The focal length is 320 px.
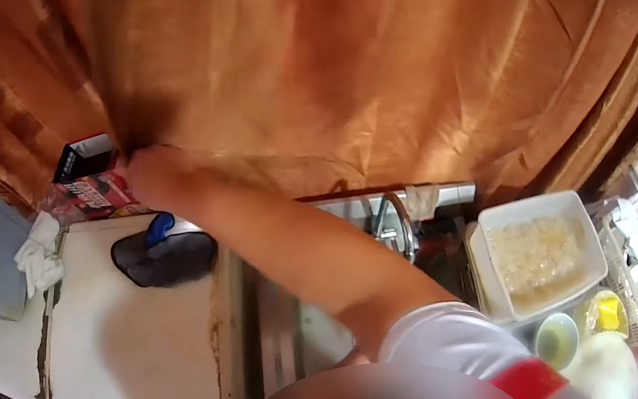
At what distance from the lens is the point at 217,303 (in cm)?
66.7

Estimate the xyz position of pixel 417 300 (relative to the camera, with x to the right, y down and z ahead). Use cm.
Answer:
(7.9, 8.0, 24.0)

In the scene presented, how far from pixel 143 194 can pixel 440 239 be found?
79.6 centimetres

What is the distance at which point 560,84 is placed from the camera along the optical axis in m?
0.44

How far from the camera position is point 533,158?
0.71 m

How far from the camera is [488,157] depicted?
2.304ft

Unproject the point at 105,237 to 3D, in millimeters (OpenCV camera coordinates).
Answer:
(-609, 111, 773)

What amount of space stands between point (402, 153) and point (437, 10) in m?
0.38

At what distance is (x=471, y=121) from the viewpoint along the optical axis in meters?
0.62

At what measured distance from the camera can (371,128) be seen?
0.67 meters

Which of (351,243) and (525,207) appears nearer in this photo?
(351,243)

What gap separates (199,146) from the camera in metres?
0.48

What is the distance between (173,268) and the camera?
2.262 feet

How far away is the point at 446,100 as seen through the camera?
0.59 meters

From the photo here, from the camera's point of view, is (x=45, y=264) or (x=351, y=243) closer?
(x=351, y=243)

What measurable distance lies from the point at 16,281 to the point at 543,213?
61.03 inches

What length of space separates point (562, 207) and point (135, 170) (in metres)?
1.03

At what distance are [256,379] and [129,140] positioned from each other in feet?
2.00

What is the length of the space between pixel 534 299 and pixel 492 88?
1.701ft

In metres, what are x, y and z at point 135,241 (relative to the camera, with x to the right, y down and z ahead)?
(-0.470, 0.111, 0.731)
